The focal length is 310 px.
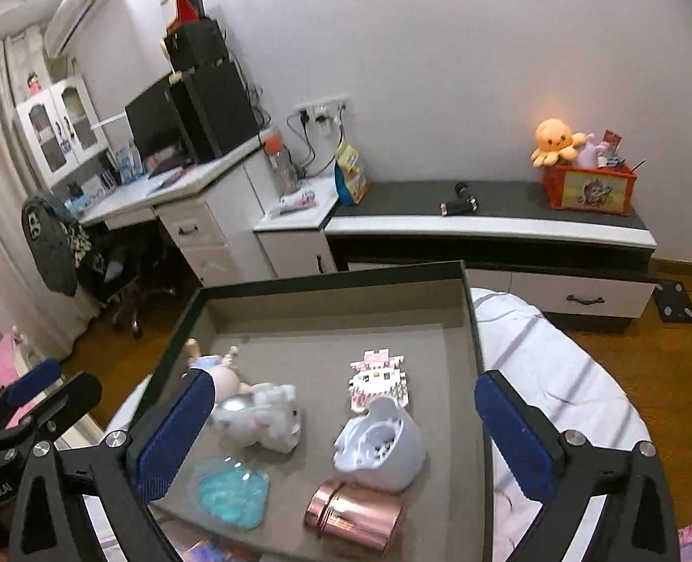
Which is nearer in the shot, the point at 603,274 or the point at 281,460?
the point at 281,460

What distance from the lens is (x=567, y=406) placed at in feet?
0.596

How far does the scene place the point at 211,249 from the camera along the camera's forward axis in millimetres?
1103

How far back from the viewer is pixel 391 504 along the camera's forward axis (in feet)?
0.463

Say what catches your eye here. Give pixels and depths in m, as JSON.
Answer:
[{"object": "shallow dark-rimmed tray", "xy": [329, 281], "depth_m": 0.291}, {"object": "low cabinet", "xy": [490, 226], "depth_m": 0.873}, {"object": "blue gel pack", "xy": [232, 491], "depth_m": 0.193}, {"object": "orange toy box", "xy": [589, 188], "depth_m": 0.760}, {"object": "copper tin", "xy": [353, 512], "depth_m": 0.138}, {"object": "white plush rabbit", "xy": [262, 416], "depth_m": 0.197}]

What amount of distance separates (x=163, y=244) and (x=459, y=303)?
188.9 centimetres

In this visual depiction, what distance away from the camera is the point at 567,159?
74.3 cm

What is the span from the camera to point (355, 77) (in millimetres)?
999

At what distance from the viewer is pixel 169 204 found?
3.279 ft

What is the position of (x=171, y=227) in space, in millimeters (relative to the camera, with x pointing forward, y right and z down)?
(1079, -684, -213)

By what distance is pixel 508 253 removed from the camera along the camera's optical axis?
889 millimetres

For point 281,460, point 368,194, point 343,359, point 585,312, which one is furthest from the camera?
point 368,194

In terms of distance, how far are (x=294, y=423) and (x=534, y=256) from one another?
0.918m

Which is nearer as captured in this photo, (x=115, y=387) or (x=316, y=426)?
(x=316, y=426)

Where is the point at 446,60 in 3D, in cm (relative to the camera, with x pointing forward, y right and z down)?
(84.6, 35.2, -76.6)

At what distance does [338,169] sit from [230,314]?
0.882 m

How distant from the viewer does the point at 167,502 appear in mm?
192

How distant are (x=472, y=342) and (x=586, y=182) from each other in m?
0.948
